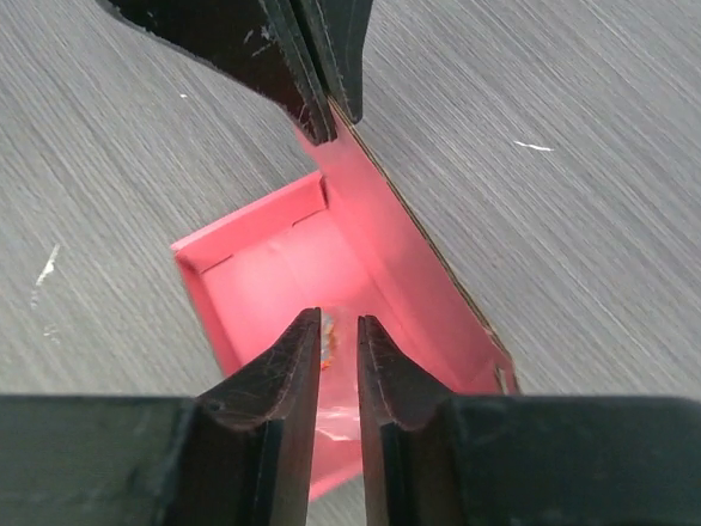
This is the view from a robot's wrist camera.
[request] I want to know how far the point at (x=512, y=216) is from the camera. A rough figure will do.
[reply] 28 cm
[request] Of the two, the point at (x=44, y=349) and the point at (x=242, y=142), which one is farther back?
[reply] the point at (x=242, y=142)
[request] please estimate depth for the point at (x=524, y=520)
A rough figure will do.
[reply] 3 cm
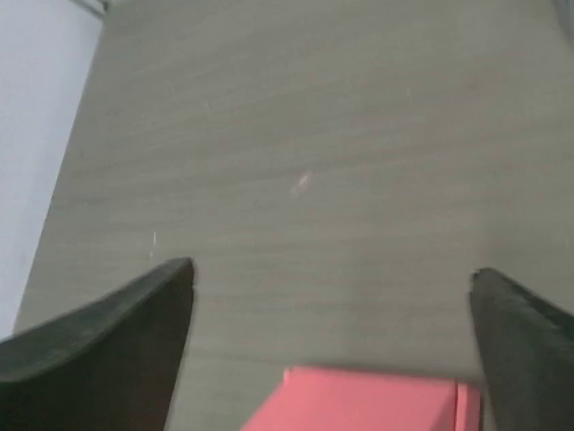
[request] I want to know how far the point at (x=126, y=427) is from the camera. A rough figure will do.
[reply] 11 cm
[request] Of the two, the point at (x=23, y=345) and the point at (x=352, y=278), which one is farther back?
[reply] the point at (x=352, y=278)
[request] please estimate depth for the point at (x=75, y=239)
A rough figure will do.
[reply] 66 cm
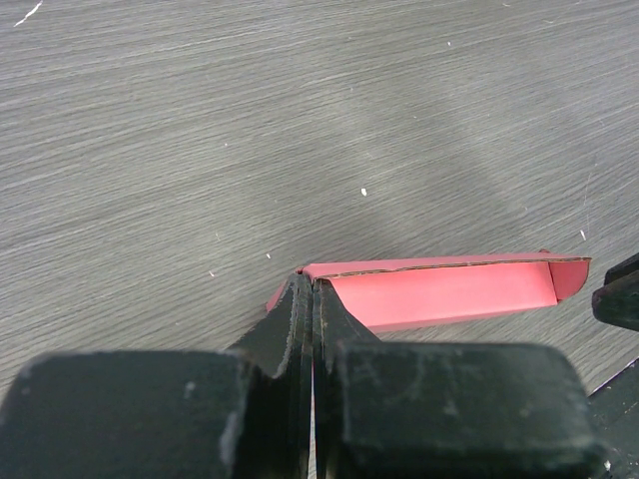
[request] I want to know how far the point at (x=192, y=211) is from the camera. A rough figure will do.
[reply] 23 cm
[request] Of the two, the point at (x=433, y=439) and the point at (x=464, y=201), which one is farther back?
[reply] the point at (x=464, y=201)
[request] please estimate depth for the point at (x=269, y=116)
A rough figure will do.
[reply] 27 cm
